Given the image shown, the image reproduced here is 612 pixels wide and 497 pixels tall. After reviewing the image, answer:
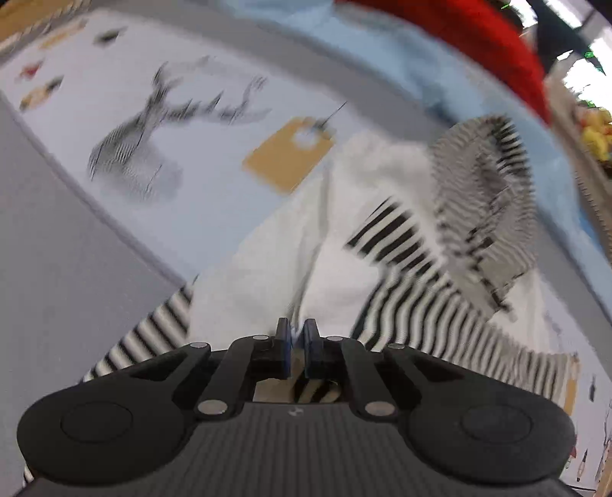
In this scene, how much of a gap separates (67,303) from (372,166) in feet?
1.082

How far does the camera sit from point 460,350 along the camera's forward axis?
0.803 ft

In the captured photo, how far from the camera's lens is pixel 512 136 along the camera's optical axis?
1.234 feet

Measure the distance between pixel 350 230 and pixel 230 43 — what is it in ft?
1.278

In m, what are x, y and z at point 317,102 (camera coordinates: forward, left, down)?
(0.349, -0.026, -0.210)

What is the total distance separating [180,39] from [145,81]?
0.483 ft

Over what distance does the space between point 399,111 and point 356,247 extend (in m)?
0.304

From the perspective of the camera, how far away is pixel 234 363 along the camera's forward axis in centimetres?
8.3

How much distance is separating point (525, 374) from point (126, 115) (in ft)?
1.936

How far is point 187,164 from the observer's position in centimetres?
25.6

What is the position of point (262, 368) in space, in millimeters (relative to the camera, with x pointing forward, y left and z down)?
(96, 13, 40)

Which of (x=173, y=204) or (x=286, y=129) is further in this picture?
(x=286, y=129)

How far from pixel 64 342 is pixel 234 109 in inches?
11.89

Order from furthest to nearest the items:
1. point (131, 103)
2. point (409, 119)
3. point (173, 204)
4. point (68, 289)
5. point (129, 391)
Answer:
1. point (409, 119)
2. point (131, 103)
3. point (173, 204)
4. point (68, 289)
5. point (129, 391)

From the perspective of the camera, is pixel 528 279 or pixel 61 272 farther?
pixel 528 279

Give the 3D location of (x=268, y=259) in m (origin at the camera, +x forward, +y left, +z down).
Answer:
(0.241, 0.025, 0.003)

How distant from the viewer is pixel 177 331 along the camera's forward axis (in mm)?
197

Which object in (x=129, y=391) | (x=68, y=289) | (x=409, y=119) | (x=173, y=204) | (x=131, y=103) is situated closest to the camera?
(x=129, y=391)

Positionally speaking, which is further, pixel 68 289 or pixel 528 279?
pixel 528 279

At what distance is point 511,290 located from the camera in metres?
0.306

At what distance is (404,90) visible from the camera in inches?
17.22

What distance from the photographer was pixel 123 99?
0.881 ft

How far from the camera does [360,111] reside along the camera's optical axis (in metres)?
0.372
